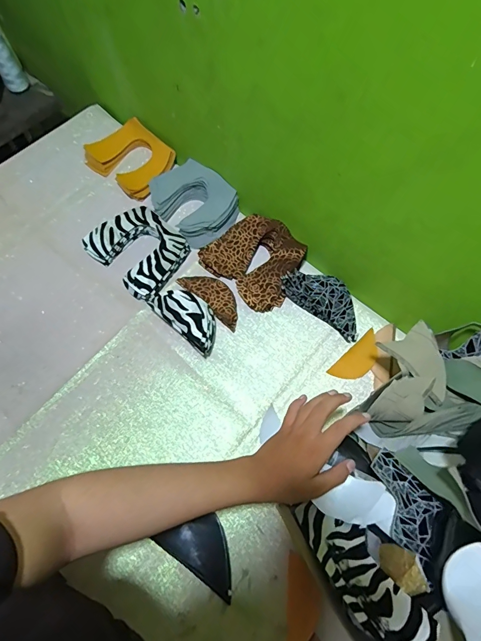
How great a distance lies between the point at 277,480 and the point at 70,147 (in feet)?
2.366

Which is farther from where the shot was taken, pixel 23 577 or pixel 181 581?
pixel 181 581

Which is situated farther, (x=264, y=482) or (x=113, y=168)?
(x=113, y=168)

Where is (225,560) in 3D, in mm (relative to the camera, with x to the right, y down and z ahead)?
(-19, 304, 465)

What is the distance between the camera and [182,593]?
1.526 ft

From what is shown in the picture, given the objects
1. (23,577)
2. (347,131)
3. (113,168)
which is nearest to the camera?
(23,577)

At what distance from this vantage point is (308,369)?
1.915 feet

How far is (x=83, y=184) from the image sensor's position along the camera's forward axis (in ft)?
2.303

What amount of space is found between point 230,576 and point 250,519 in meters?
0.069

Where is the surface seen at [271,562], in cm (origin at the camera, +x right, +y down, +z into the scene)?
(4.1, 31.5, 47.8)

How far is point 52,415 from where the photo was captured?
1.761 ft

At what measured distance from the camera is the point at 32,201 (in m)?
0.684

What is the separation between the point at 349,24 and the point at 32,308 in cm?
57.8

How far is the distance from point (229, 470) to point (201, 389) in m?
0.188

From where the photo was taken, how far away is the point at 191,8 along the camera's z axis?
1.451ft

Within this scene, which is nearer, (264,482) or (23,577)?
(23,577)

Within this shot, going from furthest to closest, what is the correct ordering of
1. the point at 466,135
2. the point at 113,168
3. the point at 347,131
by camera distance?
the point at 113,168, the point at 347,131, the point at 466,135

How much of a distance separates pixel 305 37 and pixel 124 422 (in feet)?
1.726

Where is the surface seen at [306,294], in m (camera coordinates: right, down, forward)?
(0.108, -0.043, 0.603)

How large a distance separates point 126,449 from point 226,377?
178 millimetres

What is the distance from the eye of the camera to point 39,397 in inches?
21.64

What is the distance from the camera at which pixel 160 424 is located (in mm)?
543

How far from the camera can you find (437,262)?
1.557 feet
